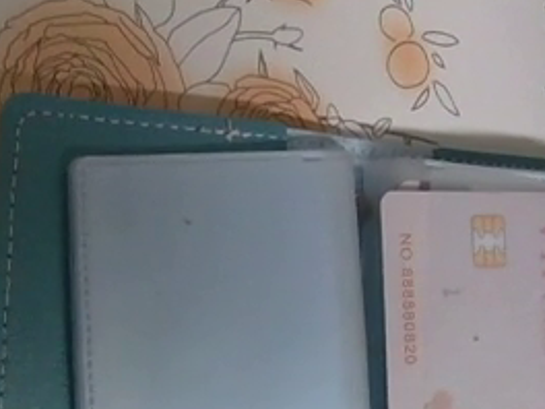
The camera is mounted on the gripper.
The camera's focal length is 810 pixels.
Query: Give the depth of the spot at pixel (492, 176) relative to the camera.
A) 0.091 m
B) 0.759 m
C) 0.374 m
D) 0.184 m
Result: D
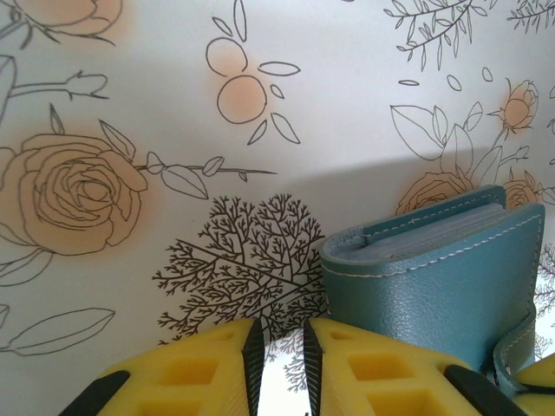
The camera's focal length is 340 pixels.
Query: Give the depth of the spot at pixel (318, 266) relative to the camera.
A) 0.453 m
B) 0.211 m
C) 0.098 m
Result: C
